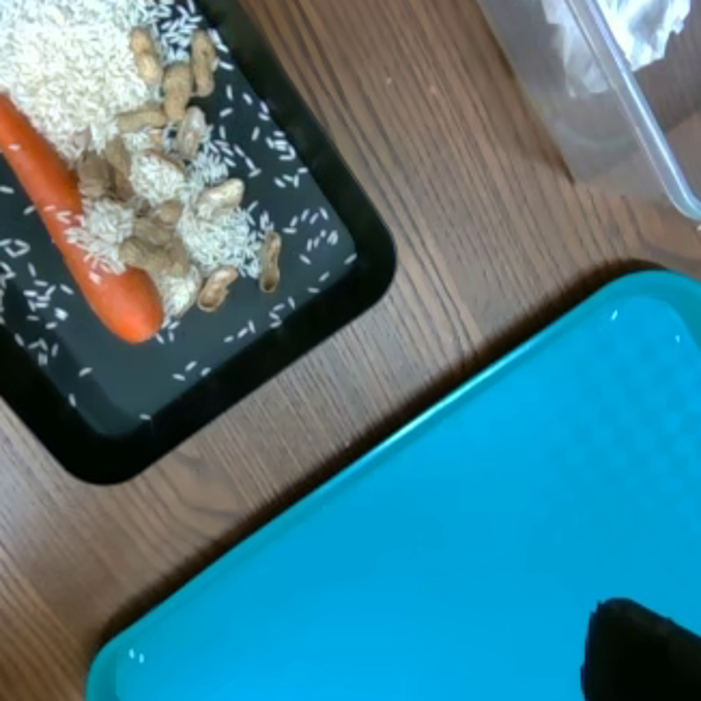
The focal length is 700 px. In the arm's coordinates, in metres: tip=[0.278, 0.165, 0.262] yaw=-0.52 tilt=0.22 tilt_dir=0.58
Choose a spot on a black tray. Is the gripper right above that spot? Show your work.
Black tray: at (108, 411)
Where the gripper would land: (201, 309)
Gap right in the picture ≈ -0.048 m
Gap up in the picture ≈ -0.054 m
Picture right, in the arm's axes = (cos(yaw), sin(yaw)) = (cos(-0.52), sin(-0.52)) = (0.868, -0.497)
Picture up, in the arm's axes = (-sin(yaw), cos(yaw)) = (0.497, 0.868)
Move = gap right × picture right + gap up × picture up = -0.048 × (0.868, -0.497) + (-0.054) × (0.497, 0.868) = (-0.069, -0.023) m
Goal = tip + move = (0.278, 0.165) + (-0.069, -0.023) = (0.209, 0.142) m
Length of the move = √((-0.069)² + (-0.023)²) = 0.073 m
Lined up (within 0.02 m)? 0.073 ≥ 0.02, so no
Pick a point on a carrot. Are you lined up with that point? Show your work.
Carrot: at (121, 293)
Where the gripper would land: (201, 309)
Gap right in the picture ≈ -0.036 m
Gap up in the picture ≈ 0.011 m
Picture right, in the arm's axes = (cos(yaw), sin(yaw)) = (cos(-0.52), sin(-0.52)) = (0.868, -0.497)
Picture up, in the arm's axes = (-sin(yaw), cos(yaw)) = (0.497, 0.868)
Move = gap right × picture right + gap up × picture up = -0.036 × (0.868, -0.497) + 0.011 × (0.497, 0.868) = (-0.026, 0.027) m
Goal = tip + move = (0.278, 0.165) + (-0.026, 0.027) = (0.252, 0.192) m
Length of the move = √((-0.026)² + 0.027²) = 0.037 m
Lined up (within 0.02 m)? 0.037 ≥ 0.02, so no
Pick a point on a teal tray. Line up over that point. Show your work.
Teal tray: at (601, 480)
Where the gripper would land: (201, 309)
Gap right in the picture ≈ 0.228 m
Gap up in the picture ≈ -0.100 m
Picture right, in the arm's axes = (cos(yaw), sin(yaw)) = (cos(-0.52), sin(-0.52)) = (0.868, -0.497)
Picture up, in the arm's axes = (-sin(yaw), cos(yaw)) = (0.497, 0.868)
Move = gap right × picture right + gap up × picture up = 0.228 × (0.868, -0.497) + (-0.100) × (0.497, 0.868) = (0.148, -0.200) m
Goal = tip + move = (0.278, 0.165) + (0.148, -0.200) = (0.426, -0.035) m
Length of the move = √(0.148² + (-0.200)²) = 0.249 m
Lined up to begin with (within 0.02 m)? 0.249 ≥ 0.02, so no
